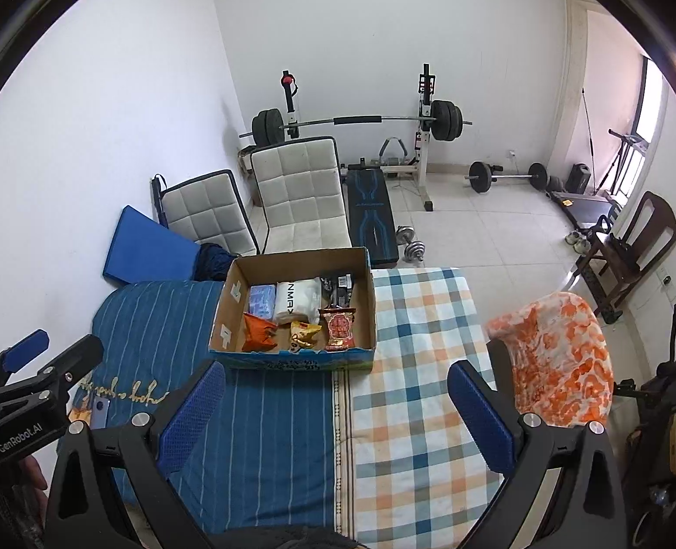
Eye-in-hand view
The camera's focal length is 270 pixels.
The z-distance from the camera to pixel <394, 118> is 166cm.
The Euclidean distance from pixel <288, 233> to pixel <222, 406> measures 93cm.
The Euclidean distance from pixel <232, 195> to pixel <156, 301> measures 57cm.
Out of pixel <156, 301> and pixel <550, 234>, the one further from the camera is pixel <550, 234>.
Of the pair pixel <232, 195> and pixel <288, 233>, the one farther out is pixel <288, 233>.
